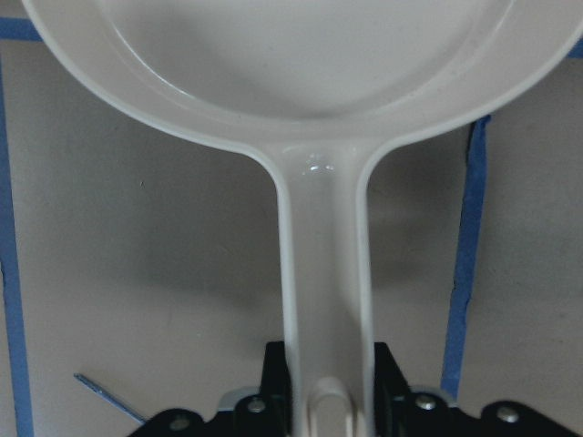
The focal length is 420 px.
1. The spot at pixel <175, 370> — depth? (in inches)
9.1
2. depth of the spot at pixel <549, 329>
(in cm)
22.0
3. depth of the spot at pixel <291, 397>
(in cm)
13.4
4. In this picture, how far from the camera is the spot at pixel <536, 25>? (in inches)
6.2
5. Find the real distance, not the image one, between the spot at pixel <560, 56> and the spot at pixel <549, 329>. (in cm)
14.1
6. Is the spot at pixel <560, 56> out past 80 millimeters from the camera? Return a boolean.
true
